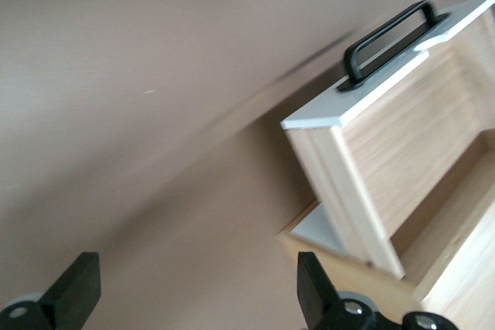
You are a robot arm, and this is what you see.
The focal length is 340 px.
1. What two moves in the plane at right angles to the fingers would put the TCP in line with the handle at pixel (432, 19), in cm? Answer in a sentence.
You'd go 26.5 cm to the right and 17.7 cm up.
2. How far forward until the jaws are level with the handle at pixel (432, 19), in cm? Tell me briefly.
Still 25.4 cm.
